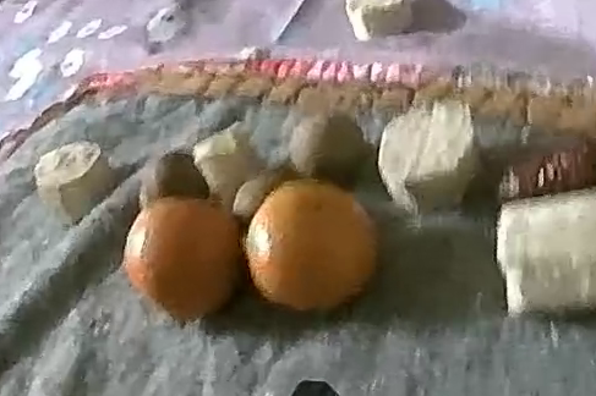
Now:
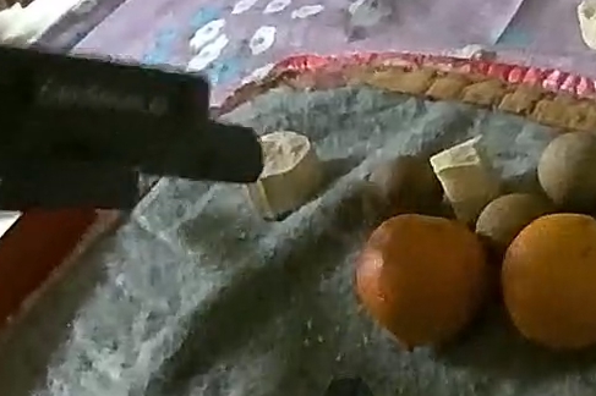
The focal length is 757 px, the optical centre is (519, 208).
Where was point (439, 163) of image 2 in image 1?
[200, 152]
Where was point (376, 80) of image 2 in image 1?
[162, 87]
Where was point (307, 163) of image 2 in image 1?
[98, 168]
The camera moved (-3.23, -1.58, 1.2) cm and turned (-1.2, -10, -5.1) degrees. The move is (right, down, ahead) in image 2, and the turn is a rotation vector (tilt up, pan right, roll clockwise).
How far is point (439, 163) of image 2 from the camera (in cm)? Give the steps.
Same point in image 1: (200, 152)
Lens distortion: too large to triangulate
Estimated depth ≈ 21.5 cm
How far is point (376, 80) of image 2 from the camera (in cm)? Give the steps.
Same point in image 1: (162, 87)
Lens distortion: too large to triangulate
Estimated depth ≈ 27.9 cm
